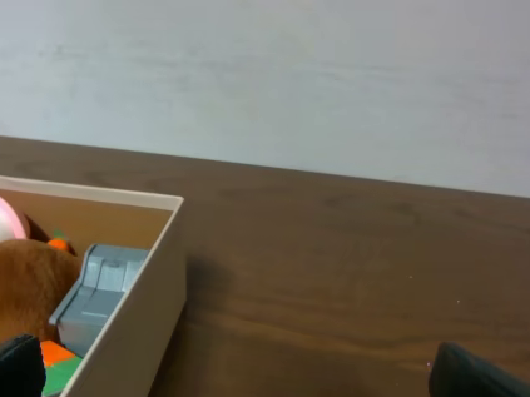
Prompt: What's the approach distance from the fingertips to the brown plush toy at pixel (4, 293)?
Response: 12.9 cm

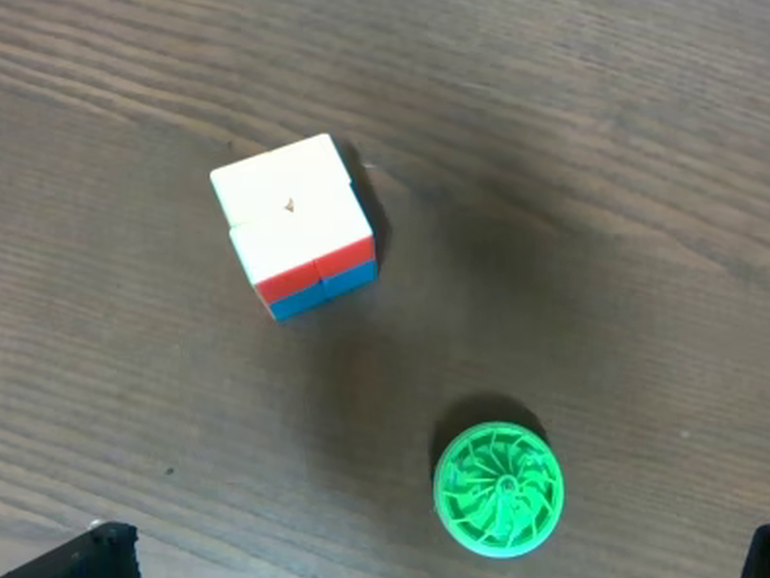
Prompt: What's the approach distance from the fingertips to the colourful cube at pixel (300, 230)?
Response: 15.9 cm

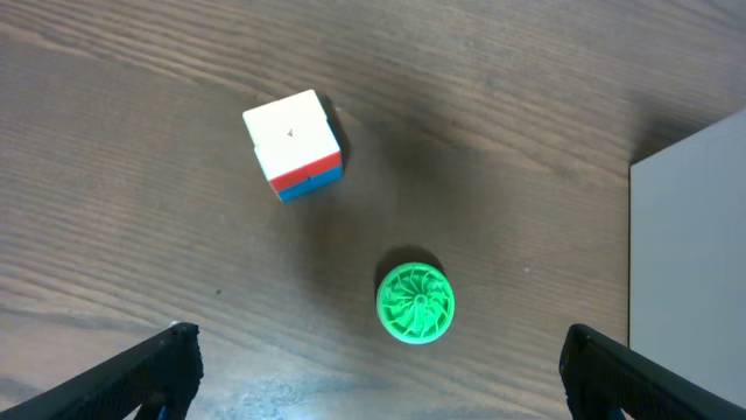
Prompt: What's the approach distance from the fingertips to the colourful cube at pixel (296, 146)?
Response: 16.0 cm

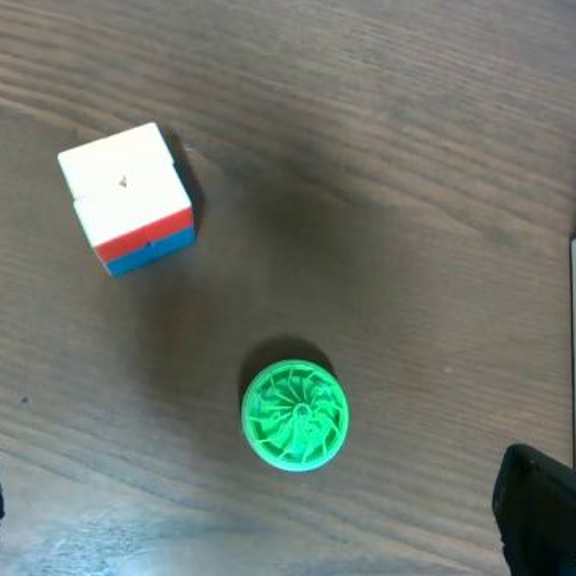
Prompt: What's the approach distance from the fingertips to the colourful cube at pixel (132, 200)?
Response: 15.9 cm

